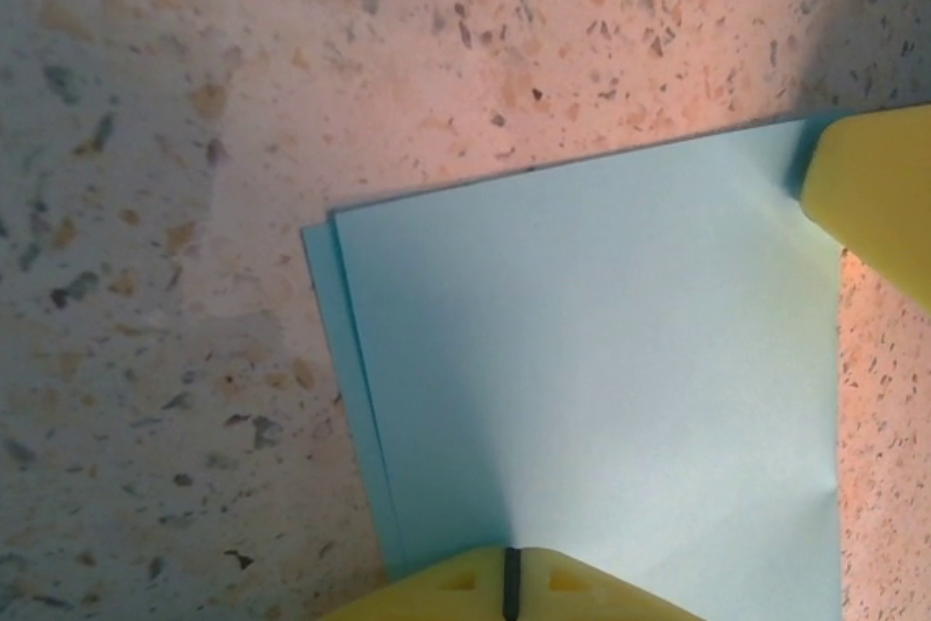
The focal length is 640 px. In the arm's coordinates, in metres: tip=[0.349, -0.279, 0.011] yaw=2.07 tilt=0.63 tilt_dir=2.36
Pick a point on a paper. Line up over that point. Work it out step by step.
Paper: pixel (587, 349)
Going straight down, the gripper lands at: (503, 574)
Gap right in the image ≈ 0.015 m
Gap up in the image ≈ 0.033 m
Image right, in the arm's axes = (cos(yaw), sin(yaw)) = (cos(2.07), sin(2.07)) = (-0.479, 0.878)
Image up, in the arm's axes = (-sin(yaw), cos(yaw)) = (-0.878, -0.479)
Move = gap right × image right + gap up × image up = 0.015 × (-0.479, 0.878) + 0.033 × (-0.878, -0.479) = (-0.036, -0.003) m
New position = tip + move = (0.349, -0.279) + (-0.036, -0.003) = (0.313, -0.282) m
Distance to move = √((-0.036)² + (-0.003)²) = 0.036 m
Already lined up (within 0.02 m)? 0.036 ≥ 0.02, so no
